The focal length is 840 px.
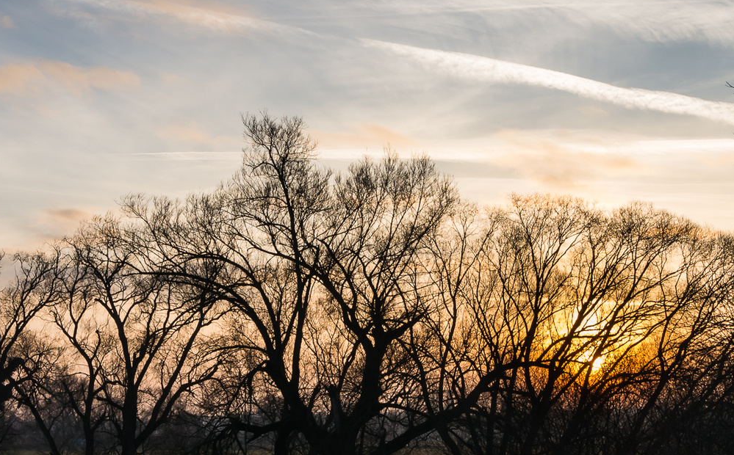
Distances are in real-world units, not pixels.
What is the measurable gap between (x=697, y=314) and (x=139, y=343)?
26189mm

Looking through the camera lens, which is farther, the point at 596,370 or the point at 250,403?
the point at 596,370

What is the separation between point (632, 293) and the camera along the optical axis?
30.1 meters

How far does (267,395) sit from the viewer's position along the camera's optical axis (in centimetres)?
2680

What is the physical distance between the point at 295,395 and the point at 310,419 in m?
0.82

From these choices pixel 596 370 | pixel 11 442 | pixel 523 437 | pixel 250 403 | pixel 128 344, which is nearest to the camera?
pixel 523 437

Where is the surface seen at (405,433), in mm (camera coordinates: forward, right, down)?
(23317, 1071, 5640)

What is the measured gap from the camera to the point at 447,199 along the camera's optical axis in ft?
93.9

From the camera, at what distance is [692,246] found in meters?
30.6

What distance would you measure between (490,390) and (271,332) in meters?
7.88

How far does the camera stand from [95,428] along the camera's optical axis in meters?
44.1

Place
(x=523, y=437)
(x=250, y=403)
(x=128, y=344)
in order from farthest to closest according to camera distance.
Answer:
(x=128, y=344) → (x=250, y=403) → (x=523, y=437)

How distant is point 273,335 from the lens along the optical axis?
80.3ft

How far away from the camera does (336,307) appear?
28771 mm

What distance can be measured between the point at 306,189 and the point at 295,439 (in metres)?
7.03

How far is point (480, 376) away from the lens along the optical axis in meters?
26.1

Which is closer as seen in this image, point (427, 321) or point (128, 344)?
point (427, 321)

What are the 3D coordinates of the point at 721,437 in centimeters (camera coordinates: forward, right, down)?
(1324, 554, 327)

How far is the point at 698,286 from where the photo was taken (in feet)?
93.0

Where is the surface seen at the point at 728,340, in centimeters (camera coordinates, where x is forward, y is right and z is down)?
(1320, 565, 176)

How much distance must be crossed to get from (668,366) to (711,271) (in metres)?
13.0

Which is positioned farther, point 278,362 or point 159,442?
point 159,442

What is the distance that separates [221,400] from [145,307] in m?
18.7
